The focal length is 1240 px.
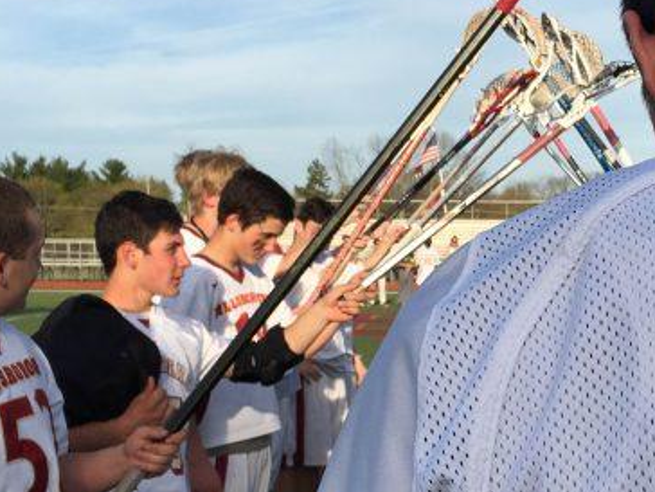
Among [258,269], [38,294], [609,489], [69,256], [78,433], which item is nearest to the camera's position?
[609,489]

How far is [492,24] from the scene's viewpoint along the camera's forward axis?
2347 mm

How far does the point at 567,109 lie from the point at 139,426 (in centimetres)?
545

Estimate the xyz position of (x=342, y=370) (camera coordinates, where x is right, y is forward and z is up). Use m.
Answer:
(0.10, 8.06, -0.80)

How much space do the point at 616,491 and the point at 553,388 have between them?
0.32 feet

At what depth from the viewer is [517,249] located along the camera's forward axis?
1.03 m

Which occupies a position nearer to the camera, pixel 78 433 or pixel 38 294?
pixel 78 433

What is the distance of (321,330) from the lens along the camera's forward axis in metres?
4.92

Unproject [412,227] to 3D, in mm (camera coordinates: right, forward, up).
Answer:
(391, 5689, 82)

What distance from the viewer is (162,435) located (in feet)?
10.2

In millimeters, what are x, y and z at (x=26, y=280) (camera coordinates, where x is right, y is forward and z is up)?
(-693, 3038, -85)

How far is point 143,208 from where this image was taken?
442cm

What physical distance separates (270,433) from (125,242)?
1422 millimetres

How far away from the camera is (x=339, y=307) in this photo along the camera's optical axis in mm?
5024

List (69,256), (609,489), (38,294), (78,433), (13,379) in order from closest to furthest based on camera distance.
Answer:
1. (609,489)
2. (13,379)
3. (78,433)
4. (38,294)
5. (69,256)

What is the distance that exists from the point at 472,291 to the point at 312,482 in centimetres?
723

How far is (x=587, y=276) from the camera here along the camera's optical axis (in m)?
0.99

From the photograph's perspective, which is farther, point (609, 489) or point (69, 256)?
point (69, 256)

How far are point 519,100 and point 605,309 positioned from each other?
5.02m

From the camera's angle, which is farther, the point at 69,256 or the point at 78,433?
the point at 69,256

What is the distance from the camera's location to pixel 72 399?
3769 millimetres

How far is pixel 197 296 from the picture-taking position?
218 inches

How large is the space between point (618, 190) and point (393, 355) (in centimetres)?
23
